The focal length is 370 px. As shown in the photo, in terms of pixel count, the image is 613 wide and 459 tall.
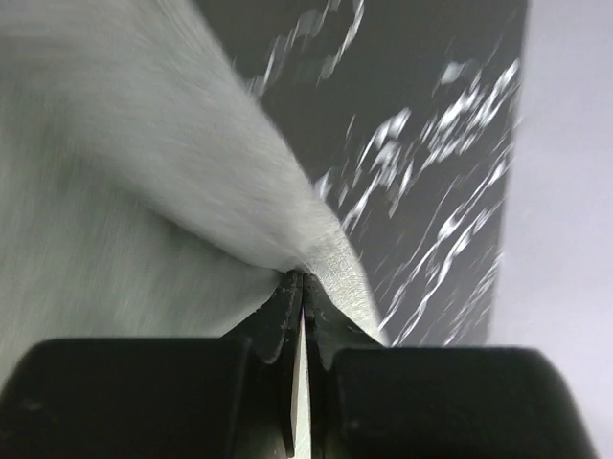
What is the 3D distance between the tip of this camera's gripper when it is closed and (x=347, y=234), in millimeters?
36

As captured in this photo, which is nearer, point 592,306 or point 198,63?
point 198,63

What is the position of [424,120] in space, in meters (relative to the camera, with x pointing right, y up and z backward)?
(0.058, 0.056, -0.185)

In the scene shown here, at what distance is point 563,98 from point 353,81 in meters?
0.184

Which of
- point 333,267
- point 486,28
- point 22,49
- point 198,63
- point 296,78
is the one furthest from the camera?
point 486,28

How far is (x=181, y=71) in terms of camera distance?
92 millimetres

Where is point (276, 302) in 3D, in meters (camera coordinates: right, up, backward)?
(-0.009, -0.020, -0.106)

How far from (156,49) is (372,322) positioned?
0.187 m

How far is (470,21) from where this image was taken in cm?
18.1

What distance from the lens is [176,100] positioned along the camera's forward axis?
9.4 centimetres

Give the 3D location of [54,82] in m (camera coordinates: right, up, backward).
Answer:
(-0.052, 0.031, -0.075)

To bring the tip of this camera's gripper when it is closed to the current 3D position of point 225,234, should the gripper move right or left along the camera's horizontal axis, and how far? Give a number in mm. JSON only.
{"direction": "left", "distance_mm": 25}

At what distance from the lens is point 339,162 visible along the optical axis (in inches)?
5.89

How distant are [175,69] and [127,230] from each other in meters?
0.043

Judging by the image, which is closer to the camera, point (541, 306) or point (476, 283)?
point (476, 283)

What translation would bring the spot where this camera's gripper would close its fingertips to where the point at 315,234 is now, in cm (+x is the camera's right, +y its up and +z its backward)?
(0.5, 1.9, -0.3)

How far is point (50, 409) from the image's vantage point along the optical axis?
30 mm

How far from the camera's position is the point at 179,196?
104 millimetres

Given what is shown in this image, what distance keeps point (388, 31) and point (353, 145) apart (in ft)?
0.146

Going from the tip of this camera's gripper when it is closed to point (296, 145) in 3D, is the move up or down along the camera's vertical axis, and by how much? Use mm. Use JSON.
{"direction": "up", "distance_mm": 50}

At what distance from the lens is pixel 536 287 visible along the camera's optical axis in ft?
1.297

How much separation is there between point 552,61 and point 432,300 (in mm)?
183

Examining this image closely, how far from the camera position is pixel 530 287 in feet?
1.322

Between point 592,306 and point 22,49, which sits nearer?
point 22,49

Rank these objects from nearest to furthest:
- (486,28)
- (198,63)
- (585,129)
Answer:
(198,63) → (486,28) → (585,129)

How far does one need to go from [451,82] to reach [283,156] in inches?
4.58

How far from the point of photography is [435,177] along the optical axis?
21.7 cm
